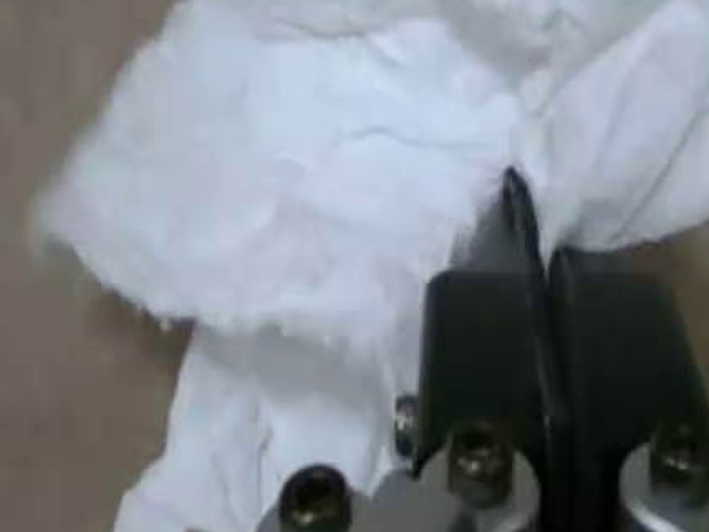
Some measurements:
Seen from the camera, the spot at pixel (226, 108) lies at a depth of 16.1 cm.
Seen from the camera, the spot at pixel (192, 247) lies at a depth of 15.3 cm.
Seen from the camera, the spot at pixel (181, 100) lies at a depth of 16.5 cm.
